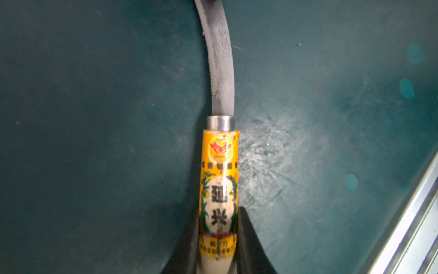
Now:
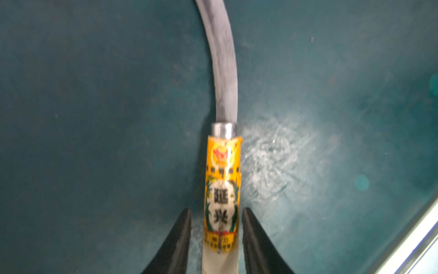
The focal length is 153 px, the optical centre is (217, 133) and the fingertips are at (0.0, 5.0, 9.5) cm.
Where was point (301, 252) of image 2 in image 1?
[300, 258]
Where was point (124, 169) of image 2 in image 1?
[104, 183]
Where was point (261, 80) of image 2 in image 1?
[253, 83]
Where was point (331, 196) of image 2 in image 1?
[325, 197]
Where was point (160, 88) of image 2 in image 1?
[147, 90]
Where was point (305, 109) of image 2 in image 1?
[296, 111]
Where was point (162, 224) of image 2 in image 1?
[151, 242]
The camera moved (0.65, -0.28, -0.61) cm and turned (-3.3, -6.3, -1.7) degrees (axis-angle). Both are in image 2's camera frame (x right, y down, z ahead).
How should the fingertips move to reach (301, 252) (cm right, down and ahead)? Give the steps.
In image 1: (300, 258)
Lens distortion: small, but non-square pixels can throw off triangulation
Estimated depth ~ 11.2 cm
Right of the camera ~ 6.1 cm
Down from the camera ~ 8.1 cm
Offset = (right, down, depth) - fingertips = (6.1, 8.1, 11.2) - (0.0, 5.0, 9.5) = (6.1, 3.1, 1.7) cm
Between the fingers? no
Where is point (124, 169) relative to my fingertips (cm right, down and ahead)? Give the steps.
In image 1: (104, 183)
Lens distortion: small
Corrected for the turn = (104, 183) rotated by (3.3, 6.3, 1.7) degrees = (128, 167)
Parallax in x = 128 - 124 = 4 px, too small to triangulate
Estimated depth ~ 10.3 cm
Right of the camera = (x - centre x) * depth / focal length = (124 - 217) * 10.3 / 153 = -6.3 cm
Down from the camera = (y - centre y) * depth / focal length = (169 - 133) * 10.3 / 153 = 2.4 cm
Offset = (right, down, depth) - fingertips = (-6.3, 2.4, 10.3) - (0.0, 5.0, 9.5) = (-6.3, -2.6, 0.8) cm
Between the fingers? no
